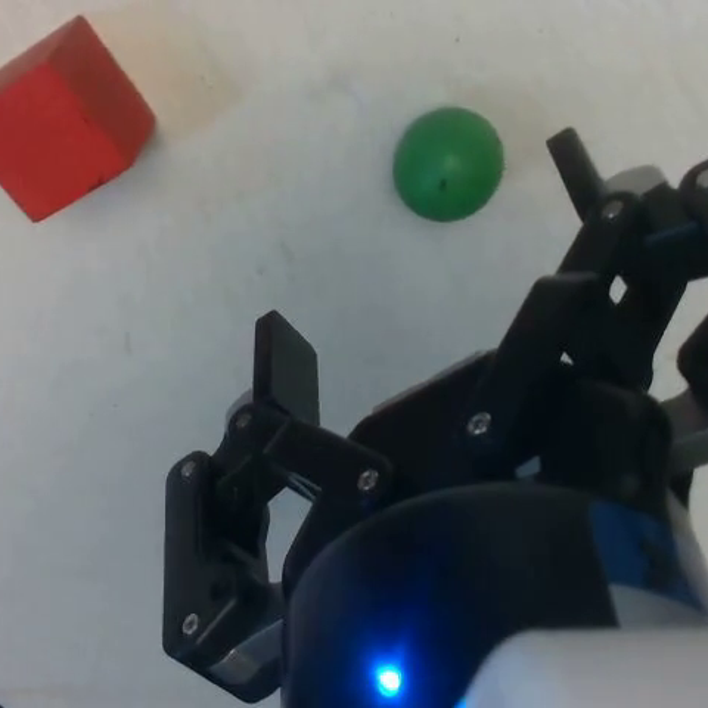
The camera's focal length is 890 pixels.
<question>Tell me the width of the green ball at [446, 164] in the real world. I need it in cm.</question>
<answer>4.3 cm</answer>
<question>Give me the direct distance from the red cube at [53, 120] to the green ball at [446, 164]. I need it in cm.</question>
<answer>14.6 cm</answer>
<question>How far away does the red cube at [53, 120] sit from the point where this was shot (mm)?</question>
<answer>328 mm</answer>
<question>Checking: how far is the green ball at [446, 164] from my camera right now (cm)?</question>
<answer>34.1 cm</answer>
